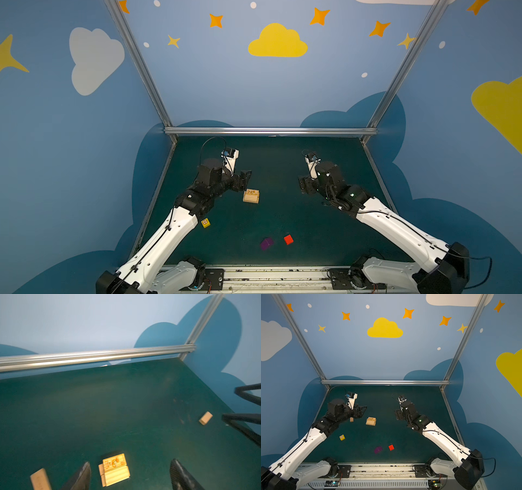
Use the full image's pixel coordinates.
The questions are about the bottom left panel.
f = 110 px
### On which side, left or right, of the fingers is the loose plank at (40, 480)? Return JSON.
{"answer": "left"}

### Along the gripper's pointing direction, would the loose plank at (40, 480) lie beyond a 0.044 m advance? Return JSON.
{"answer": true}

